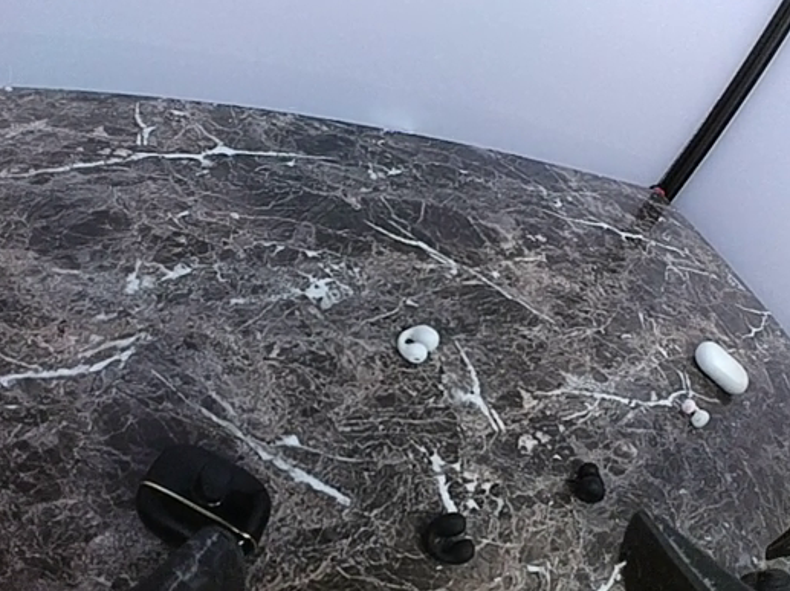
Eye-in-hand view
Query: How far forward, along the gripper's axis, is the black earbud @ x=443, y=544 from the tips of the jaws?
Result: 93 millimetres
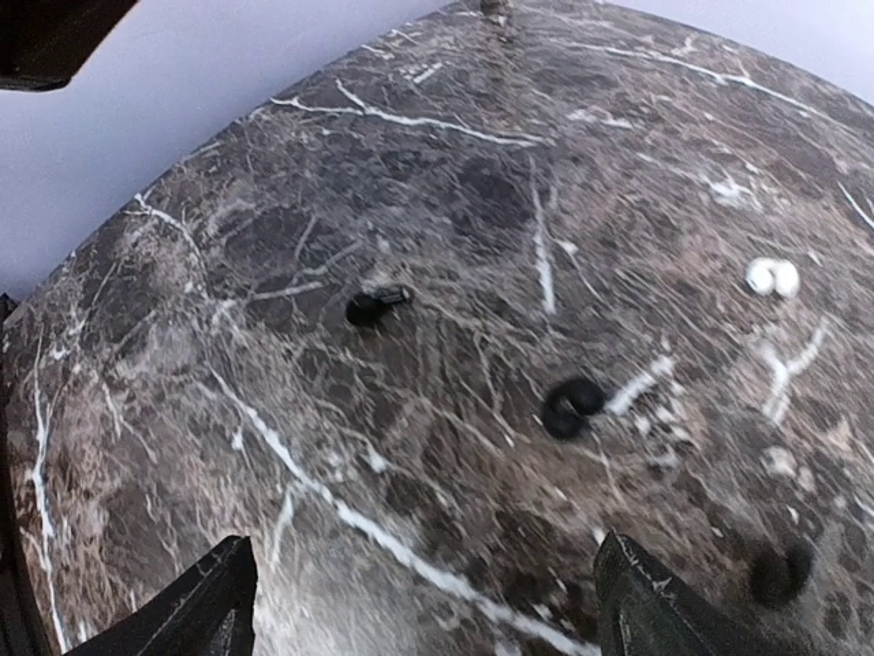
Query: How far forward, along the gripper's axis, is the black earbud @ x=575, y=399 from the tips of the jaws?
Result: 82 millimetres
